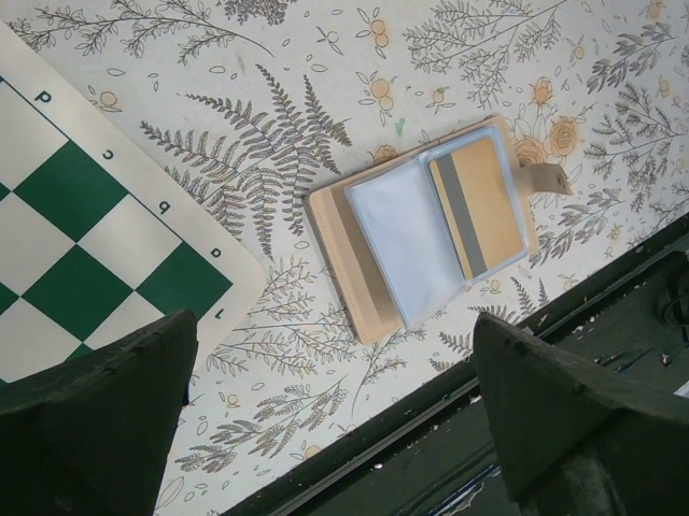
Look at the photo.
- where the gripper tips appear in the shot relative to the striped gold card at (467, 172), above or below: below
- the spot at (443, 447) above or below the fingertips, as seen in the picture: below
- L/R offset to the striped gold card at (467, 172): right 3.5 inches
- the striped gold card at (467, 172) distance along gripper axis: 6.4 inches
